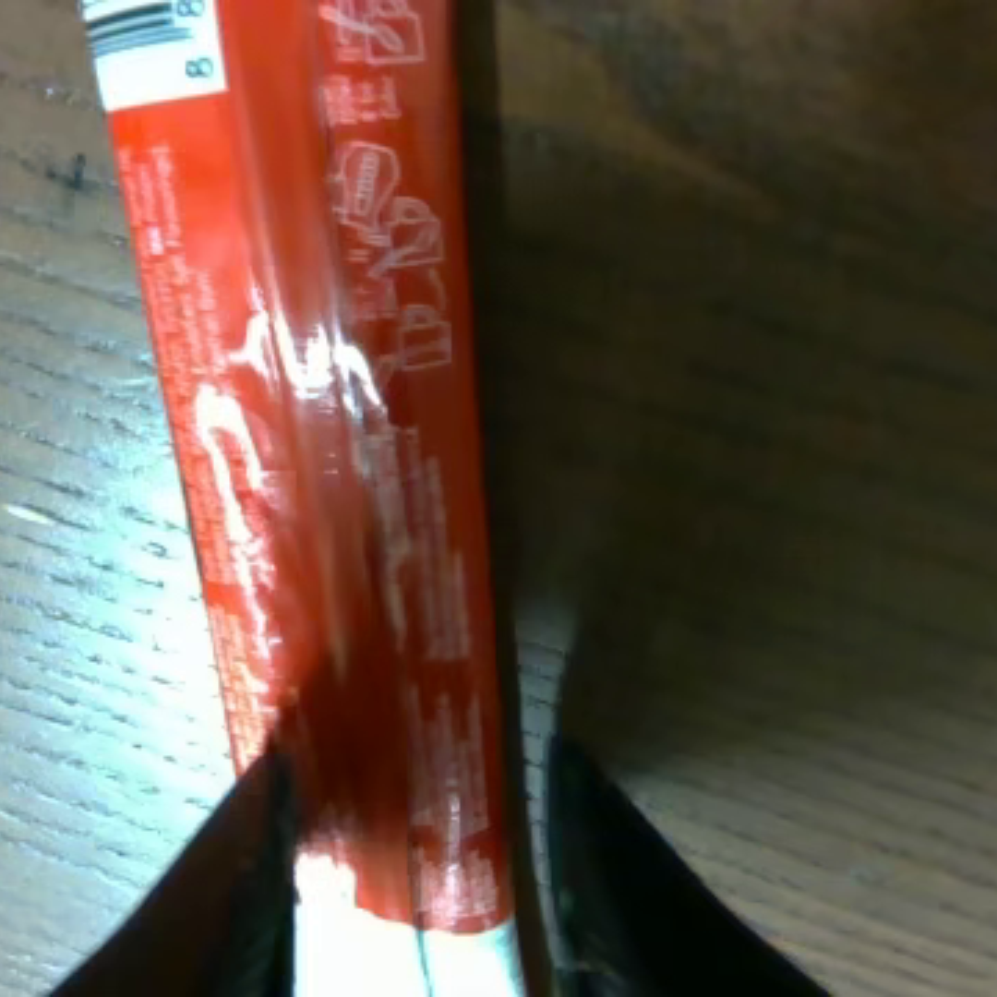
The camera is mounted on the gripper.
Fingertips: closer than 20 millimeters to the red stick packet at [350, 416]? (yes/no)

no

